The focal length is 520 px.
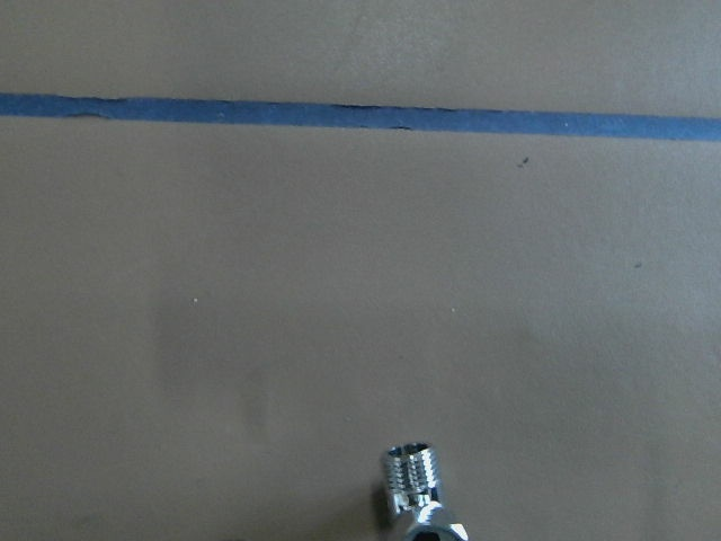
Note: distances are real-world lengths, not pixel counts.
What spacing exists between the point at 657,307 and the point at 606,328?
24mm

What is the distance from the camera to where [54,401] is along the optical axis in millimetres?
213

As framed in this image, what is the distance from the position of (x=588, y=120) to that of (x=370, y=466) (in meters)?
0.173

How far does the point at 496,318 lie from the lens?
218mm

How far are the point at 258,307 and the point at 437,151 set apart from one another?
0.100 metres

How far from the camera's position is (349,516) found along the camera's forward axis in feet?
0.695

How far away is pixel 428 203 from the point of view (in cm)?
22.1

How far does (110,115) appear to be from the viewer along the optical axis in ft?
0.725

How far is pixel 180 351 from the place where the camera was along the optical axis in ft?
0.706

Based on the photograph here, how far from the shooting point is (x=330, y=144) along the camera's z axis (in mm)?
222

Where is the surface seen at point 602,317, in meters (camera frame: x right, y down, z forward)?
(0.101, 0.020, 0.220)

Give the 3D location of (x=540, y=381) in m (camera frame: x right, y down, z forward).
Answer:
(0.074, 0.047, 0.217)

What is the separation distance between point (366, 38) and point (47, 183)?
0.487ft

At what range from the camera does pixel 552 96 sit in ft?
0.737

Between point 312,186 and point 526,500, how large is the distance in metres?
0.158

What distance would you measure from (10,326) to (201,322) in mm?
79

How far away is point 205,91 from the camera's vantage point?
8.74 inches

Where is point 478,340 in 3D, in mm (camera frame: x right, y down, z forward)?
(49, 30, 218)
